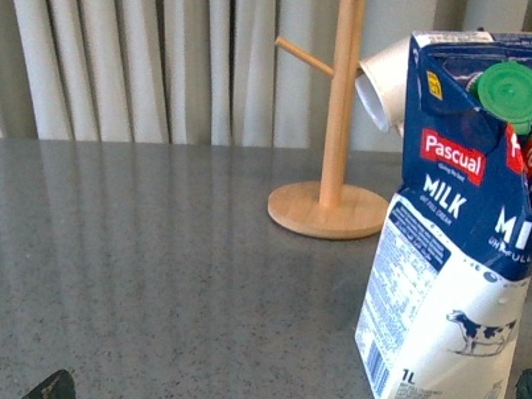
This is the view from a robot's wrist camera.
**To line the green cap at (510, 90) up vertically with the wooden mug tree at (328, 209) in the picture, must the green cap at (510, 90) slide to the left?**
yes

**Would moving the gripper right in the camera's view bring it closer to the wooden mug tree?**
yes

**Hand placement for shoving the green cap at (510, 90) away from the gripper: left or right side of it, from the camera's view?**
left

